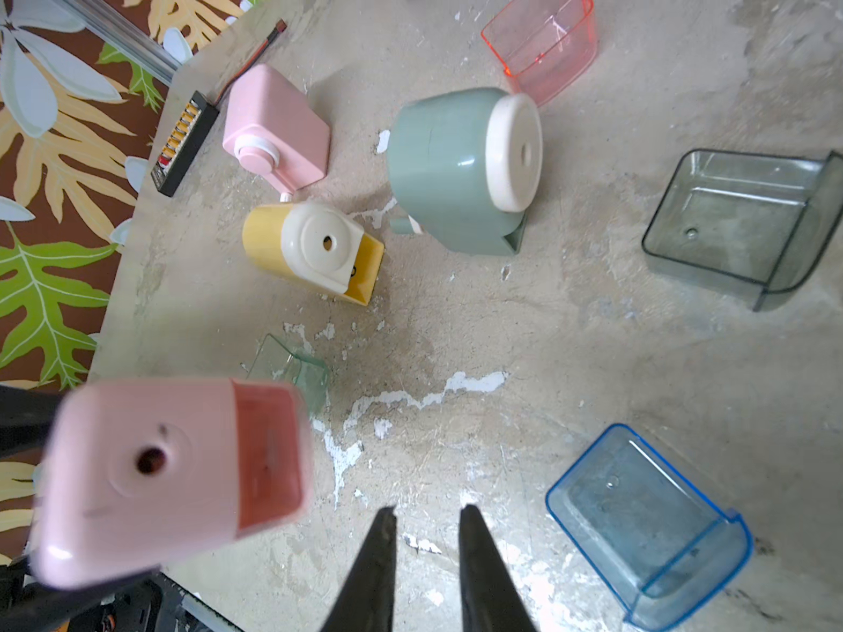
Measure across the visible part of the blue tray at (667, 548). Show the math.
Real size ≈ 5.7 cm
Edge pixels: (600, 576), (689, 482)
Size in the image = √((689 − 600)² + (576 − 482)²) = 129 px
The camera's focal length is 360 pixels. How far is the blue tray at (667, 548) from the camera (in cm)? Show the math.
Depth = focal length × real size ÷ size in the image = 360 × 5.7 ÷ 129 = 15.9 cm
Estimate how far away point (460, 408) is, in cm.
22.4
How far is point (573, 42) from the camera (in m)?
0.216
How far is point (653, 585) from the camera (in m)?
0.158
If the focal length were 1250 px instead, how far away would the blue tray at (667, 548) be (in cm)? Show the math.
Depth = focal length × real size ÷ size in the image = 1250 × 5.7 ÷ 129 = 55.2 cm
